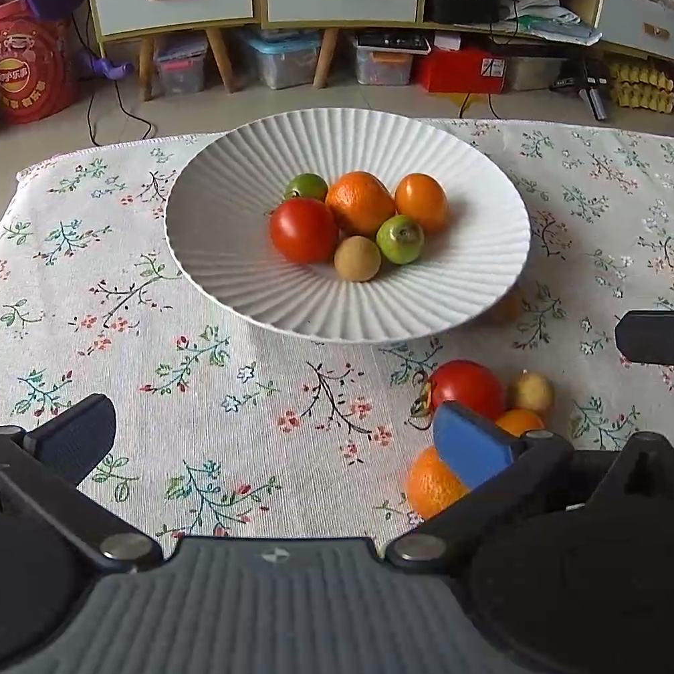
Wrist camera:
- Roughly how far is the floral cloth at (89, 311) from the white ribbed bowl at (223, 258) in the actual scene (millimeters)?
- 88 mm.
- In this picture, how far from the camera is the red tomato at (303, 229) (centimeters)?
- 26.7 cm.
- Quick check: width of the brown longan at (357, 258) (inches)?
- 1.0 in.
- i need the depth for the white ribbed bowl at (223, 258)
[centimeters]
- 26.3 cm.
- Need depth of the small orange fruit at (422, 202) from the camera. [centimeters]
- 27.0 cm.
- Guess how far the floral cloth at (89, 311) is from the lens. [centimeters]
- 27.9 cm.
